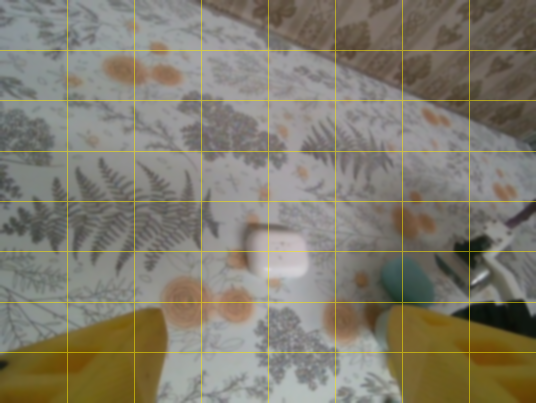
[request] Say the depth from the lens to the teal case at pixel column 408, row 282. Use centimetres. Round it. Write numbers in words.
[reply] thirty-four centimetres
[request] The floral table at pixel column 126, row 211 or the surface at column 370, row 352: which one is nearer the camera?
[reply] the floral table at pixel column 126, row 211
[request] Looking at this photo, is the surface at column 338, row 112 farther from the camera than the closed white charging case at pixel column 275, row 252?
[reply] yes
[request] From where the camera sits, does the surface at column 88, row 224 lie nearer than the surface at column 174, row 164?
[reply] yes
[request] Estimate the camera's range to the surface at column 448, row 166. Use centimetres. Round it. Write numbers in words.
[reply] fifty-three centimetres
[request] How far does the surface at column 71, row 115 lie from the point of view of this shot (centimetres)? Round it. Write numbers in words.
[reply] twenty-eight centimetres
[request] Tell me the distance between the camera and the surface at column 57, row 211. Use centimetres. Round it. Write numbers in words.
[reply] twenty-four centimetres
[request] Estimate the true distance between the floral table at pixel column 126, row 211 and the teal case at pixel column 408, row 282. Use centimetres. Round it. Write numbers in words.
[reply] twenty-eight centimetres
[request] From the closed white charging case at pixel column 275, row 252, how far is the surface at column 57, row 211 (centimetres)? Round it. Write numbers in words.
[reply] seventeen centimetres
